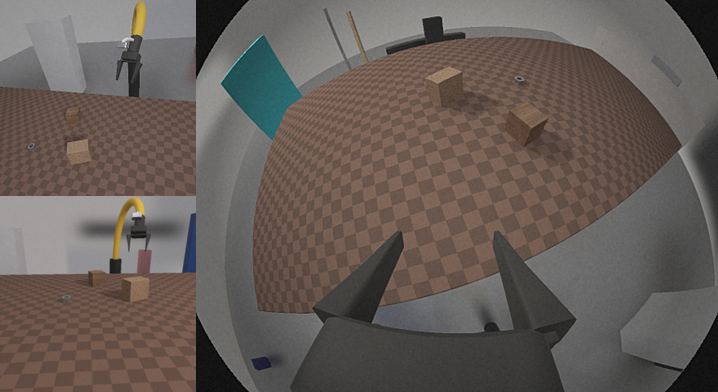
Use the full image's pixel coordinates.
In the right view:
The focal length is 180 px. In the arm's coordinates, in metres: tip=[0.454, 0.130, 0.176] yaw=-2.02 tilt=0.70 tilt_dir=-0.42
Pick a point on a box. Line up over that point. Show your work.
Box: at (444, 86)
Where the gripper would land if lowered straight down: (455, 251)
Error right in the image ≈ -0.019 m
Error up in the image ≈ 0.323 m
Image right, in the arm's axes = (cos(yaw), sin(yaw)) = (cos(-2.02), sin(-2.02)) = (-0.434, -0.901)
Image up, in the arm's axes = (-sin(yaw), cos(yaw)) = (0.901, -0.434)
Move = error right * image right + error up * image up = -0.019 * (-0.434, -0.901) + 0.323 * (0.901, -0.434) = (0.299, -0.123) m
New position = tip + move = (0.454, 0.130) + (0.299, -0.123) = (0.753, 0.007) m
Distance to move = sqrt(0.299^2 + (-0.123)^2) = 0.323 m
Lined up already (within 0.02 m)? 0.323 >= 0.02, so no
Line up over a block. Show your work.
Block: at (525, 124)
Where the gripper would land if lowered straight down: (455, 251)
Error right in the image ≈ 0.124 m
Error up in the image ≈ 0.199 m
Image right, in the arm's axes = (cos(yaw), sin(yaw)) = (cos(-2.02), sin(-2.02)) = (-0.434, -0.901)
Image up, in the arm's axes = (-sin(yaw), cos(yaw)) = (0.901, -0.434)
Move = error right * image right + error up * image up = 0.124 * (-0.434, -0.901) + 0.199 * (0.901, -0.434) = (0.125, -0.198) m
New position = tip + move = (0.454, 0.130) + (0.125, -0.198) = (0.579, -0.068) m
Distance to move = sqrt(0.125^2 + (-0.198)^2) = 0.234 m
Lined up already (within 0.02 m)? 0.234 >= 0.02, so no
